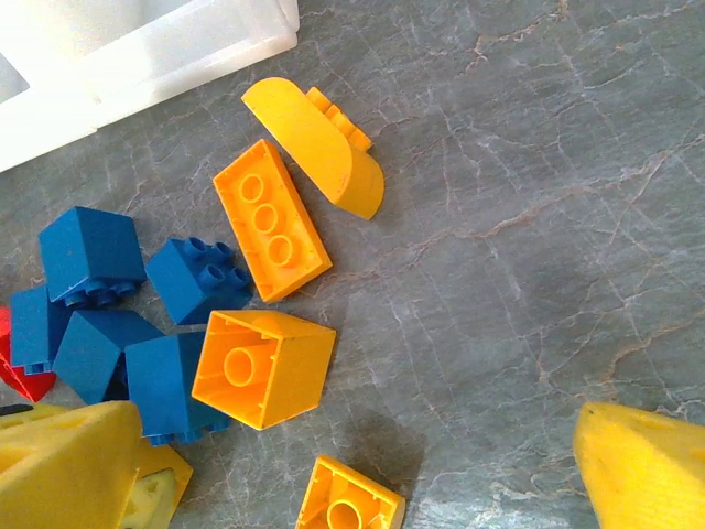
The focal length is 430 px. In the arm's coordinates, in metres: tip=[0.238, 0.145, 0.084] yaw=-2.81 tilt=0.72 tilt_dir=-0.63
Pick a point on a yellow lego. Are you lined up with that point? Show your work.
Yellow lego: pixel (262, 366)
Going straight down, the gripper lands at: (446, 378)
Gap right in the picture ≈ -0.052 m
Gap up in the picture ≈ 0.006 m
Picture right, in the arm's axes = (cos(yaw), sin(yaw)) = (cos(-2.81), sin(-2.81)) = (-0.946, -0.326)
Picture up, in the arm's axes = (-sin(yaw), cos(yaw)) = (0.326, -0.946)
Move = gap right × picture right + gap up × picture up = -0.052 × (-0.946, -0.326) + 0.006 × (0.326, -0.946) = (0.051, 0.011) m
Target = tip + move = (0.238, 0.145) + (0.051, 0.011) = (0.289, 0.156) m
Length of the move = √(0.051² + 0.011²) = 0.052 m
Lined up (within 0.02 m)? 0.052 ≥ 0.02, so no
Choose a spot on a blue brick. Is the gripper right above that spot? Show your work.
Blue brick: pixel (194, 278)
Going straight down, the gripper lands at: (446, 378)
Gap right in the picture ≈ -0.092 m
Gap up in the picture ≈ 0.038 m
Picture right, in the arm's axes = (cos(yaw), sin(yaw)) = (cos(-2.81), sin(-2.81)) = (-0.946, -0.326)
Picture up, in the arm's axes = (-sin(yaw), cos(yaw)) = (0.326, -0.946)
Move = gap right × picture right + gap up × picture up = -0.092 × (-0.946, -0.326) + 0.038 × (0.326, -0.946) = (0.099, -0.006) m
Target = tip + move = (0.238, 0.145) + (0.099, -0.006) = (0.337, 0.139) m
Length of the move = √(0.099² + (-0.006)²) = 0.099 m
Lined up (within 0.02 m)? 0.099 ≥ 0.02, so no
